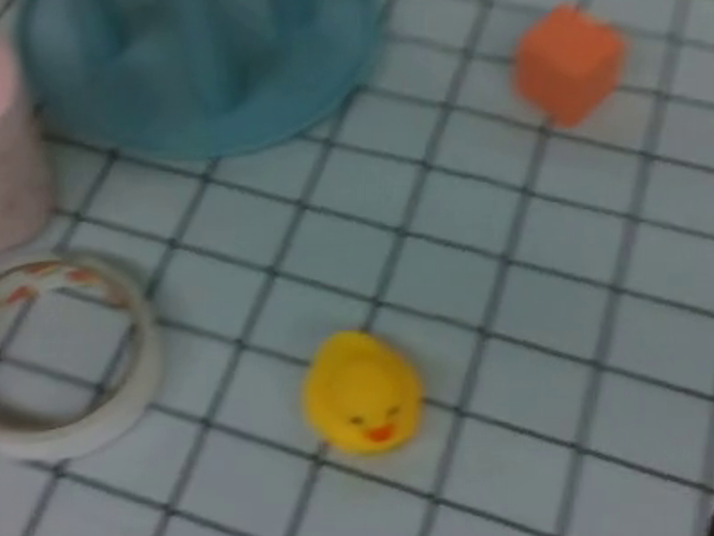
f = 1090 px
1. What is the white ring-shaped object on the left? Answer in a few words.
A roll of tape
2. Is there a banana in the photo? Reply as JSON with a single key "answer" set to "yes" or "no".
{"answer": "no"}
3. What's the range from the camera to the surface at <451, 356>? Tell me briefly.
Depth: 467 mm.
4. Camera distance of the spot at pixel <298, 46>? Answer in a sentence.
The depth is 564 mm.
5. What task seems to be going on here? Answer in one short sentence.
The camera seems to be over a table of small objects, perhaps to pick one up.
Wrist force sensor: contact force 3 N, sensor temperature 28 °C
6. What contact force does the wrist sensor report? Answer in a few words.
3 N
